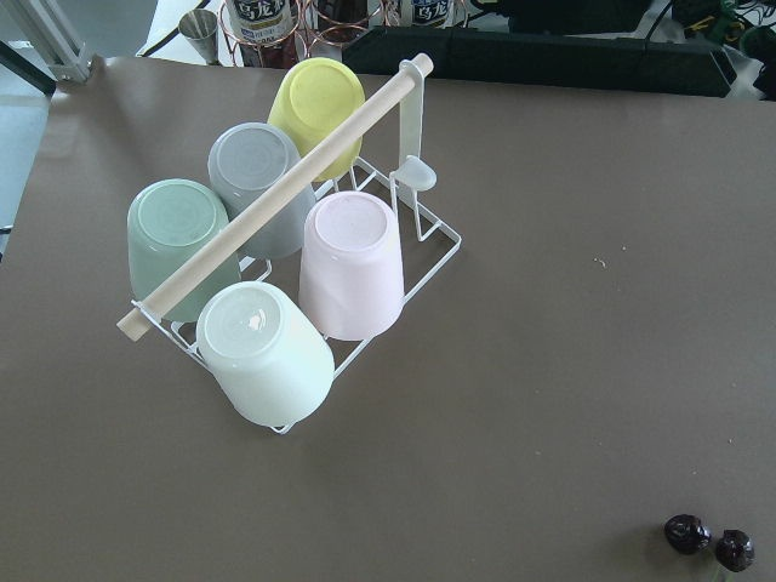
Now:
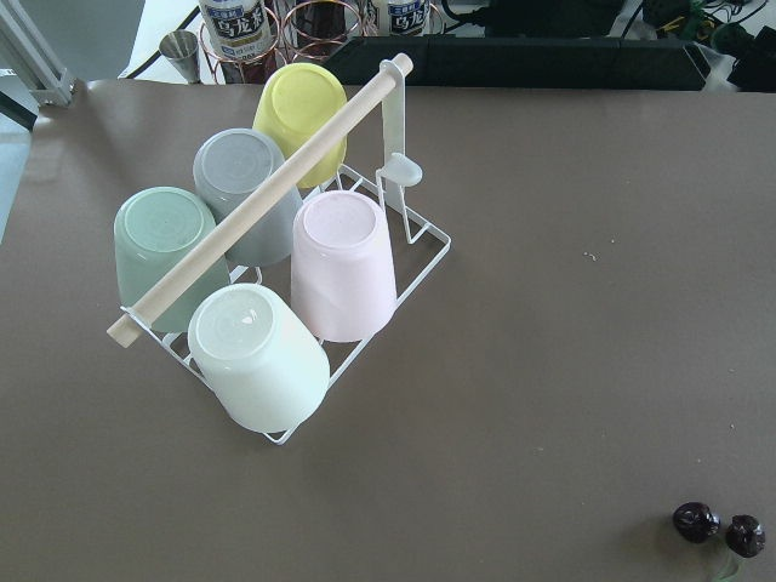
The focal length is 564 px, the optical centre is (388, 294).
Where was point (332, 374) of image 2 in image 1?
[336, 368]
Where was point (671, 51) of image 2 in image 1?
[697, 56]
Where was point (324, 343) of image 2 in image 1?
[329, 340]
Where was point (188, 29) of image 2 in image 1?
[208, 8]
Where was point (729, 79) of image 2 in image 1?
[755, 84]
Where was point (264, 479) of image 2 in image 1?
[265, 467]
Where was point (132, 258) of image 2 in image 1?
[144, 251]
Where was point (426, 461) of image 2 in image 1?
[424, 458]
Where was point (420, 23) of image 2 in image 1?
[443, 14]
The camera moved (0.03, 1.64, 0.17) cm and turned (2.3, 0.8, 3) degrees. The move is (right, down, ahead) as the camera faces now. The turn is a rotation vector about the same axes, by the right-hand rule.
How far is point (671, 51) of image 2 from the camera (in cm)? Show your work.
In image 1: (697, 56)
Lens distortion: small
With the camera's turn undone = (697, 56) rotated by (-2.3, -0.8, -3) degrees = (670, 69)
Parallax in y = 69 − 51 = 18 px
Pixels from centre = 69 − 294 = -225 px
Depth = (focal length × move down − pixels from centre × move ahead) / parallax = (564 × 1.64 − (-225) × 0.17) / 18 = (924.96 − (-38.25)) / 18 = 963.21 / 18 = 53.5 cm
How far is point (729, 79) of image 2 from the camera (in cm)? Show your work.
In image 1: (755, 84)
Lens distortion: small
With the camera's turn undone = (755, 84) rotated by (-2.3, -0.8, -3) degrees = (728, 93)
Parallax in y = 93 − 79 = 14 px
Pixels from centre = 93 − 294 = -201 px
Depth = (focal length × move down − pixels from centre × move ahead) / parallax = (564 × 1.64 − (-201) × 0.17) / 14 = (924.96 − (-34.17)) / 14 = 959.13 / 14 = 68.5 cm
